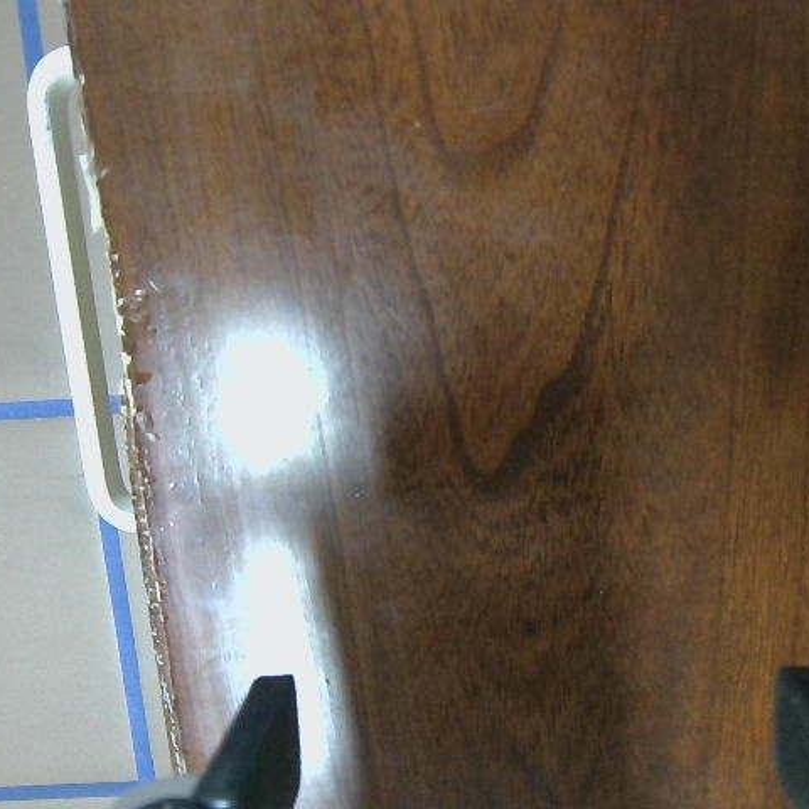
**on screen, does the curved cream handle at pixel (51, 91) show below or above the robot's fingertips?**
The curved cream handle at pixel (51, 91) appears above the robot's fingertips in the shot.

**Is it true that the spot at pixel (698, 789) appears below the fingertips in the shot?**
Yes.

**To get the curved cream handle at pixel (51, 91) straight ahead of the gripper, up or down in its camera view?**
Go up to aim at the curved cream handle at pixel (51, 91).

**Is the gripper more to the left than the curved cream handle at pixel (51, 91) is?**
No.

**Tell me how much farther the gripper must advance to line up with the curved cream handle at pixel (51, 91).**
114 millimeters in the pointing direction.

